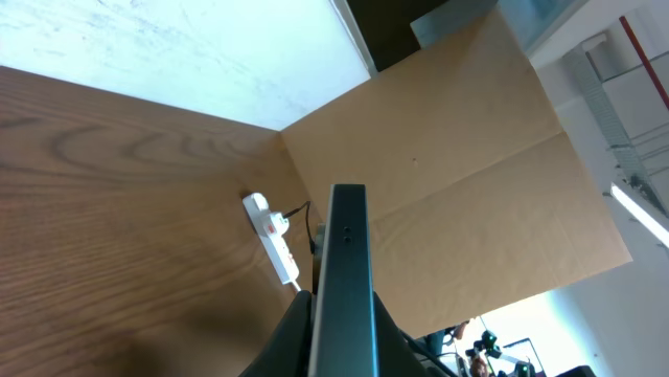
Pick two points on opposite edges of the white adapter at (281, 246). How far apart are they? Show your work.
Physical size ≈ 20.9 cm
Edge pixels: (255, 193), (297, 277)
Size in pixels = √((297 − 255)² + (277 − 193)²) = 94 px
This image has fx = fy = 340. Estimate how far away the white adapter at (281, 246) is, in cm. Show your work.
Distance = focal length × physical size ÷ size in pixels = 340 × 20.9 ÷ 94 = 75.6 cm
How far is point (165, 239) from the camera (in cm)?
49.0
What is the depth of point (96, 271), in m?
0.376
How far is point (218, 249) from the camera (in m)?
0.592
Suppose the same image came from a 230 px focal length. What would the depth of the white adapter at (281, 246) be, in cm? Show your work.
Distance = focal length × physical size ÷ size in pixels = 230 × 20.9 ÷ 94 = 51.1 cm
